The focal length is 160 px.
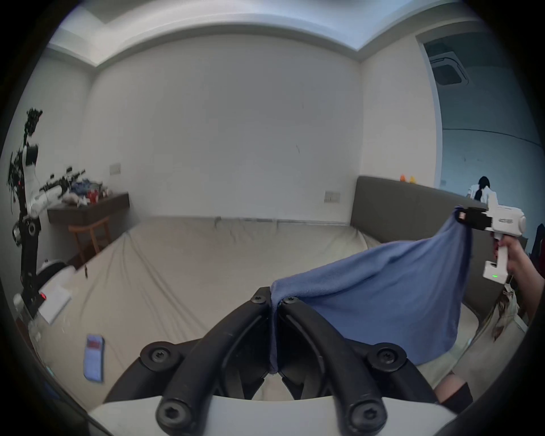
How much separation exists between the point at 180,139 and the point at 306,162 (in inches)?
44.46

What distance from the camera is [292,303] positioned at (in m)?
0.085

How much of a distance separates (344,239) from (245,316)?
1247 mm

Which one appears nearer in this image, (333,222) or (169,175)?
(169,175)

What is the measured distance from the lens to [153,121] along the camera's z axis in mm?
1024

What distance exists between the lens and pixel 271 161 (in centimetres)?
131.5

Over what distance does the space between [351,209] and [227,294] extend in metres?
1.438

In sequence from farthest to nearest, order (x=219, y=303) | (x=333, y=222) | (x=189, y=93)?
1. (x=333, y=222)
2. (x=189, y=93)
3. (x=219, y=303)

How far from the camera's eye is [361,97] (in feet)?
3.911

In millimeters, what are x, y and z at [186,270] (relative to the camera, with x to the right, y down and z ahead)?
(-406, 241, 668)

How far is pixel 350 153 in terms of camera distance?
137.1 centimetres

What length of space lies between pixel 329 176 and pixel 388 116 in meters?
0.802

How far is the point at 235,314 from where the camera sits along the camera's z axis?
74 millimetres

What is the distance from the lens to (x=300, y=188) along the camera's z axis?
1419mm

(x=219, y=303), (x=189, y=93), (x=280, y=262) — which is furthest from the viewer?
(x=189, y=93)

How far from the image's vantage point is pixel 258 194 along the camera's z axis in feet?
4.541

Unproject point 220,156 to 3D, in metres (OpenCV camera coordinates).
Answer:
(-0.434, -0.522, 1.237)

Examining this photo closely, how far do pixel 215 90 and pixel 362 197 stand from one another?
1.645 meters

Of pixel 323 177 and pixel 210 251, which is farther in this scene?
pixel 323 177

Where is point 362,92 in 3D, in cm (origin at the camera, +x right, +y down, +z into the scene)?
(93.9, -132.5, 117.2)

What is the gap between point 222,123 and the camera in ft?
3.791

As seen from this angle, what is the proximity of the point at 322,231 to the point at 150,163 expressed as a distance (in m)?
1.649
